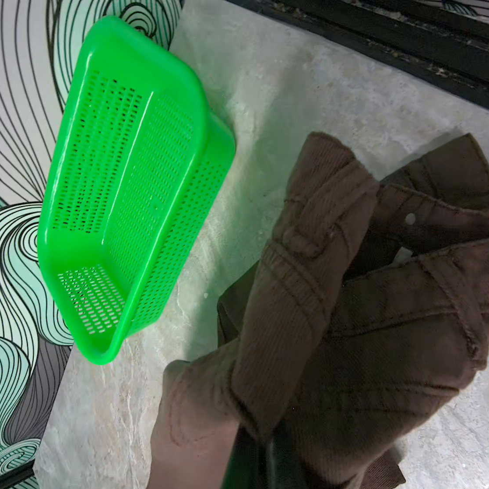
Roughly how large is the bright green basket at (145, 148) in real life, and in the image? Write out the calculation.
True span ≈ 36.6 cm
Edge pixels: (91, 360), (169, 53)
Apparent span = √((169 − 91)² + (360 − 53)²) = 317 px
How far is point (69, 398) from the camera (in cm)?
66.2
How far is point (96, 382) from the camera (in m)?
0.59
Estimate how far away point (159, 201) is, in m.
0.45
